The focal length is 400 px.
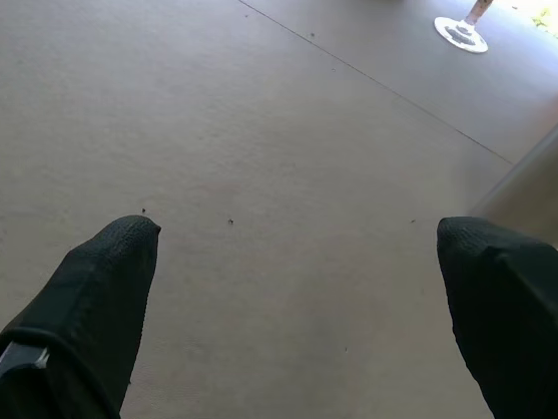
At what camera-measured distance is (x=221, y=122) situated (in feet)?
0.734

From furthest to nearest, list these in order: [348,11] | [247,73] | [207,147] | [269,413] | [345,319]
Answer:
[348,11] → [247,73] → [207,147] → [345,319] → [269,413]

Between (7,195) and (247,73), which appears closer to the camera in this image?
(7,195)

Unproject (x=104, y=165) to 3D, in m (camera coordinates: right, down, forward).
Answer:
(-0.081, -0.020, 0.179)

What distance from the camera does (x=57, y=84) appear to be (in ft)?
0.656

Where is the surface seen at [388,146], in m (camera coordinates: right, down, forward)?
(0.071, -0.041, 0.262)

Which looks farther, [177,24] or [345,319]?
[177,24]

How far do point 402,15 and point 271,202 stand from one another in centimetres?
32.5

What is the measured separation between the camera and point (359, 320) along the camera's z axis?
0.557 feet

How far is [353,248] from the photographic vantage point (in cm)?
19.7

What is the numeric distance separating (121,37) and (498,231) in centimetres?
24.3

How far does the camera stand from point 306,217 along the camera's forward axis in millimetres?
200

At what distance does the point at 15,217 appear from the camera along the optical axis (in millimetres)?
149

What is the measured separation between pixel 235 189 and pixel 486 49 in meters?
0.378

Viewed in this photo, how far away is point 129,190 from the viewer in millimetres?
175

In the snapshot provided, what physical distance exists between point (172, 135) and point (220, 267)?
8.0 cm

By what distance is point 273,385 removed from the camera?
144 mm

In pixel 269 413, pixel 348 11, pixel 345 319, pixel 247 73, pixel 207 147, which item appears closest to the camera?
pixel 269 413

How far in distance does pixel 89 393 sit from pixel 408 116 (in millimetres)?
282

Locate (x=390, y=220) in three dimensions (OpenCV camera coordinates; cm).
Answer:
(6.0, 0.6, 21.9)

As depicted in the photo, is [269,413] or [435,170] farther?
[435,170]

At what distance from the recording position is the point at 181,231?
0.562 feet

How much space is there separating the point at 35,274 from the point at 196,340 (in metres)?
0.064
